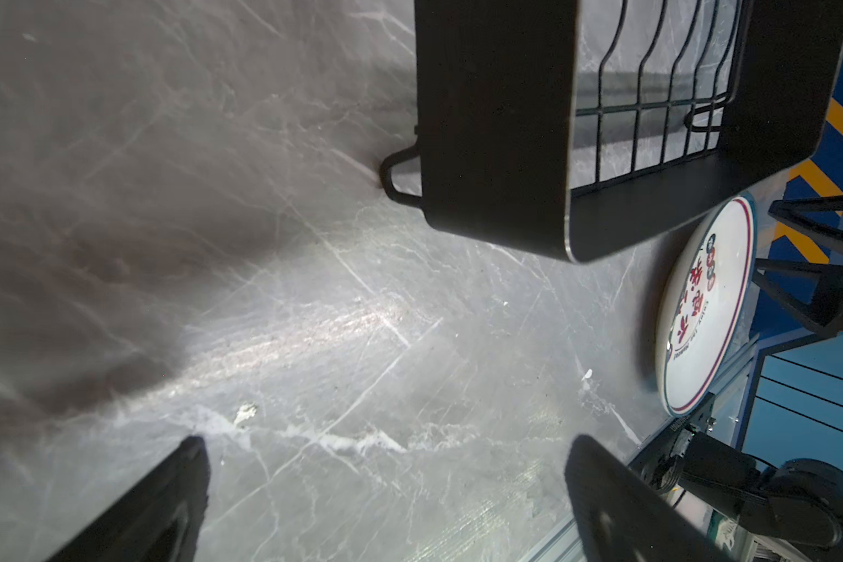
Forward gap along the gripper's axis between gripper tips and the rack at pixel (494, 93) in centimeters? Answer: 3.0 cm
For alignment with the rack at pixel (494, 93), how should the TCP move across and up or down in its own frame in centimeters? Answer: 2.4 cm to the right / 7.9 cm up
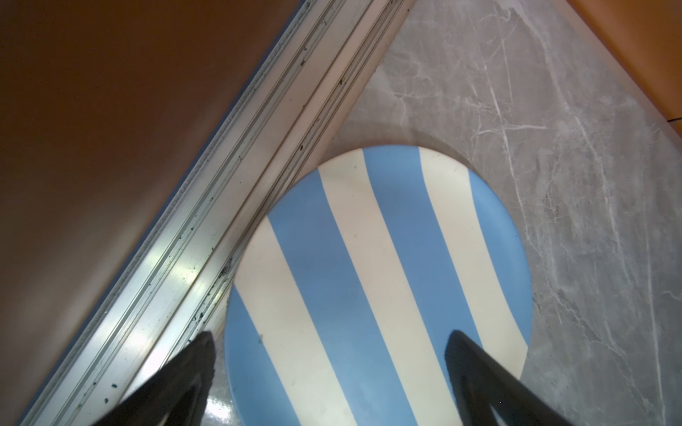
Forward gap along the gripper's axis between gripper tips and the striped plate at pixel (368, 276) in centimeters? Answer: 5.1 cm
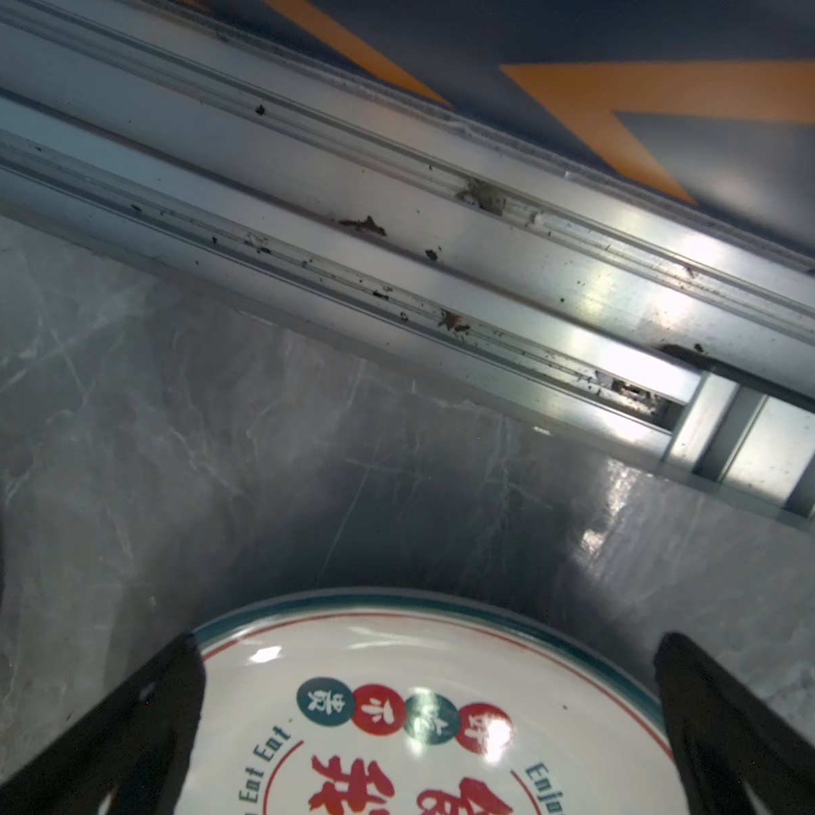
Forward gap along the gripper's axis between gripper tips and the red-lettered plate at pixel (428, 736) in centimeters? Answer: 2.1 cm
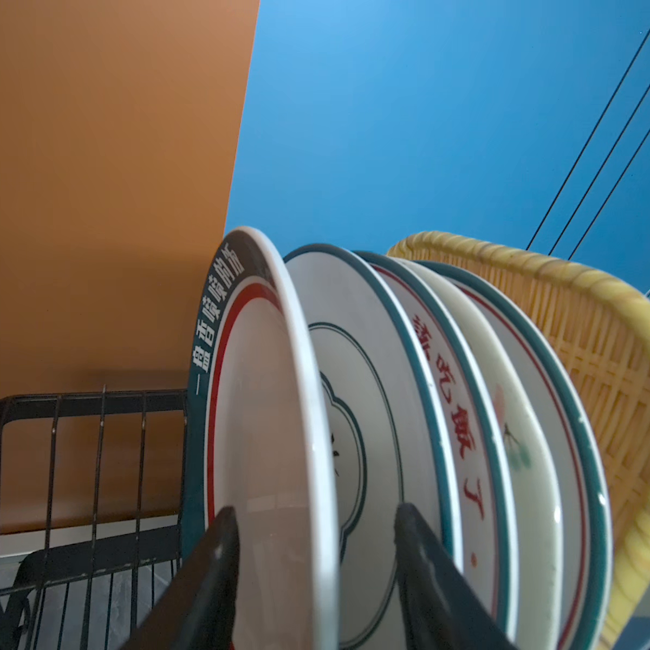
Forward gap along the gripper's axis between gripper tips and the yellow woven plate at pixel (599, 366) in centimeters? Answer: 6.1 cm
